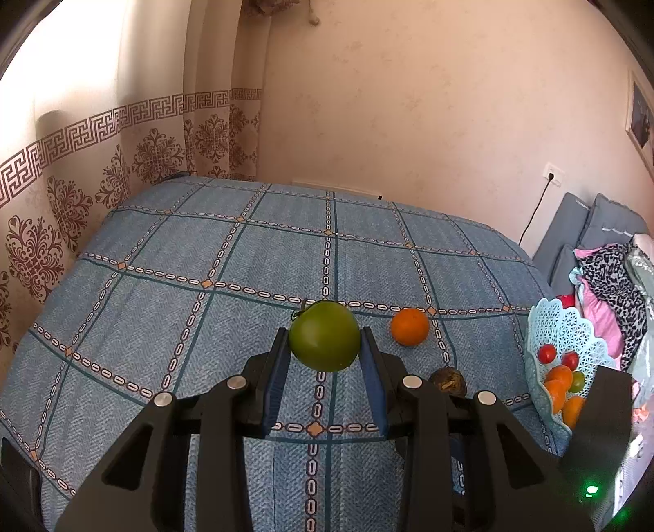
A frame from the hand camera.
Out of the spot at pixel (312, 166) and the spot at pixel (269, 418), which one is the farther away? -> spot at pixel (312, 166)
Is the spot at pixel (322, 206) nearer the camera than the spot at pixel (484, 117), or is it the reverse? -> spot at pixel (322, 206)
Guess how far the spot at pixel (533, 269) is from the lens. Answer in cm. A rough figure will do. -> 38
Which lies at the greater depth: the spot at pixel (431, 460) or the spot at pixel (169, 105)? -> spot at pixel (169, 105)
